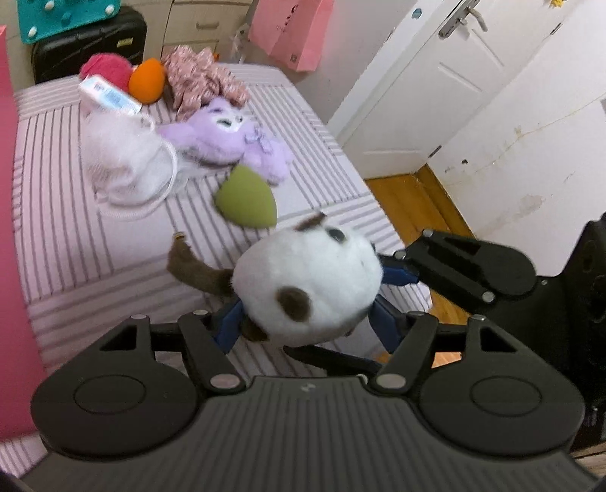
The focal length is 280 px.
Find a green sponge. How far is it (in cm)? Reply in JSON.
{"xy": [247, 203], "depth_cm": 19.9}
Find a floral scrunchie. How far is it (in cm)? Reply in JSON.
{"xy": [201, 79], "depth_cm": 22.0}
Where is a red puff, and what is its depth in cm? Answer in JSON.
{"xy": [106, 70], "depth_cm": 17.7}
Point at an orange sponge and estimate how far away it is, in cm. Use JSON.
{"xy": [148, 81], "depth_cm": 20.4}
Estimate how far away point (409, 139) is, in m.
1.163
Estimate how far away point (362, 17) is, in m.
0.575
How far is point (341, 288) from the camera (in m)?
0.109
